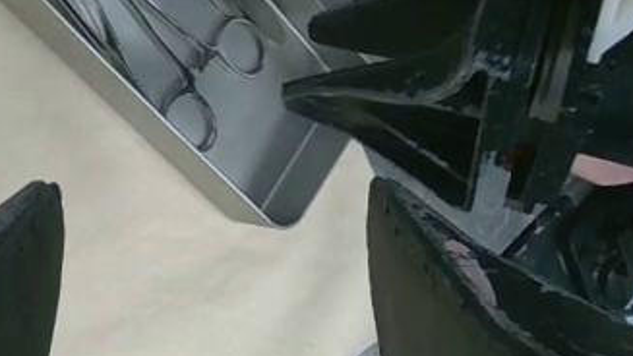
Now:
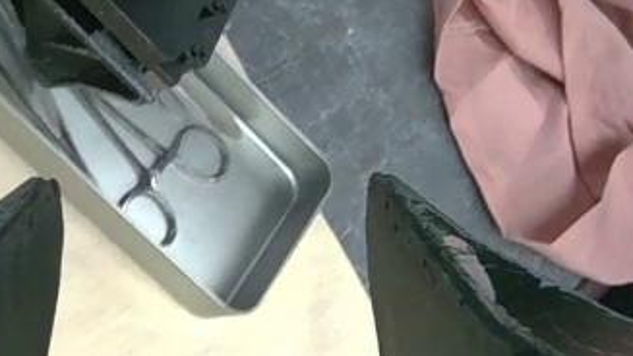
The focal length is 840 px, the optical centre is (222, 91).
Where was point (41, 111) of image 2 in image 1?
[77, 4]
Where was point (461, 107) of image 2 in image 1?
hidden
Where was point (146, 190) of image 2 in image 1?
[185, 91]
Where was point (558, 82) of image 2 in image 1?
out of view
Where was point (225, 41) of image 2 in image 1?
out of view
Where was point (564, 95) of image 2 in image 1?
out of view
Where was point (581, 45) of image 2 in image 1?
out of view
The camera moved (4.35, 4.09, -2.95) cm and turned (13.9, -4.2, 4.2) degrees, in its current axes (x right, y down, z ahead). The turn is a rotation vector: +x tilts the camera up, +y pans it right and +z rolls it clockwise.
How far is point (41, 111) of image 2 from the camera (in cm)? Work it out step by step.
Match in image 1: (77, 4)
Lens distortion: small
Corrected for the turn = (77, 4) rotated by (-13.9, 4.2, -4.2) degrees = (141, 217)
Parallax in y = 217 − 111 = 106 px
Pixels from centre = 217 − 91 = 126 px
Depth = (focal length × move down − pixels from centre × move ahead) ÷ parallax = (840 × 4.09 − 126 × (-2.95)) ÷ 106 = (3435.6 − (-371.7)) ÷ 106 = 3807.3 ÷ 106 = 35.9 cm
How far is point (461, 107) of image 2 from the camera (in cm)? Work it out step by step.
Match in image 1: hidden, so can't triangulate
Depth by eye ≈ 47.1 cm
